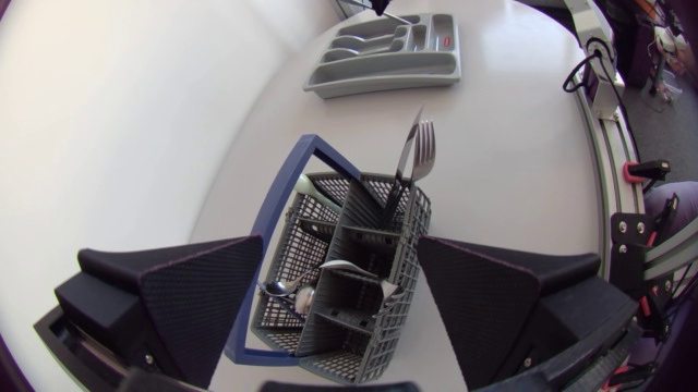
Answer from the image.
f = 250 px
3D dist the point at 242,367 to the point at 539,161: 620 millimetres.
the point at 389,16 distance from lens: 570 millimetres.
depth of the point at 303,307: 242 millimetres.
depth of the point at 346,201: 273 millimetres.
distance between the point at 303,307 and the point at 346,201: 128 millimetres.
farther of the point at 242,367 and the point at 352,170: The point at 242,367.
